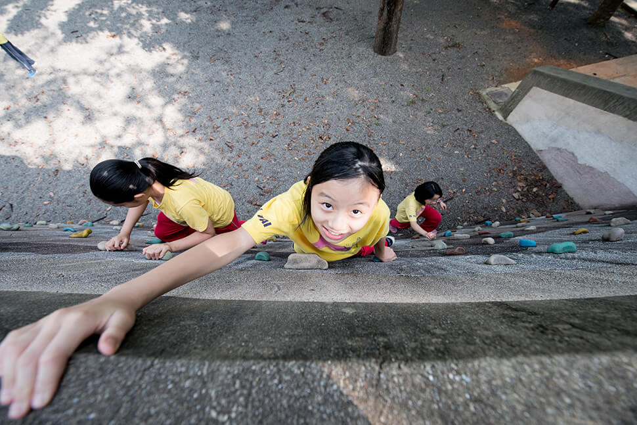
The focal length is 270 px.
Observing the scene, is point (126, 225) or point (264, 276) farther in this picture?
point (126, 225)

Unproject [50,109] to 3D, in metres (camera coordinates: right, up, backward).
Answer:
(-5.68, 2.19, -5.83)

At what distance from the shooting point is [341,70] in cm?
621

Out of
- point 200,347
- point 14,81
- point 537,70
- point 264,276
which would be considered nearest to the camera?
point 200,347

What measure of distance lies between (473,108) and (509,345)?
591cm

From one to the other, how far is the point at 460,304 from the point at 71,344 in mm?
1418

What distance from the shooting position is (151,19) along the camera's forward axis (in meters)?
7.43

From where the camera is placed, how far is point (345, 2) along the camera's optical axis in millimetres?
7707

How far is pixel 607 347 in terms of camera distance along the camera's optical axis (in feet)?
2.56

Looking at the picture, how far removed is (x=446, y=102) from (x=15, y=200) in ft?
26.9

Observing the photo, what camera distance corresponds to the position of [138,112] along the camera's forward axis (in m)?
5.74

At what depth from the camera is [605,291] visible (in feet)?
4.19

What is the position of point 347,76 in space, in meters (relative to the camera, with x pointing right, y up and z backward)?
(0.65, 3.02, -6.11)

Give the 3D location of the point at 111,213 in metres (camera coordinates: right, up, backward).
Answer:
(-3.50, -0.01, -4.66)

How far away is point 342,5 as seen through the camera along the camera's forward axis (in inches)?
302

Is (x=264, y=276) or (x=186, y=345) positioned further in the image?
(x=264, y=276)

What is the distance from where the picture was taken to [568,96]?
14.0ft

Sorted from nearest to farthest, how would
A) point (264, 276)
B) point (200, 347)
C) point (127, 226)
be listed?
point (200, 347), point (264, 276), point (127, 226)

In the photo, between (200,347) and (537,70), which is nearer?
(200,347)

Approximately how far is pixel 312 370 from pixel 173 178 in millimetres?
2478

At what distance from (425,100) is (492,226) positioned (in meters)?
3.02

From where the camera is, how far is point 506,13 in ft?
24.8

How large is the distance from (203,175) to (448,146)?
4460 mm
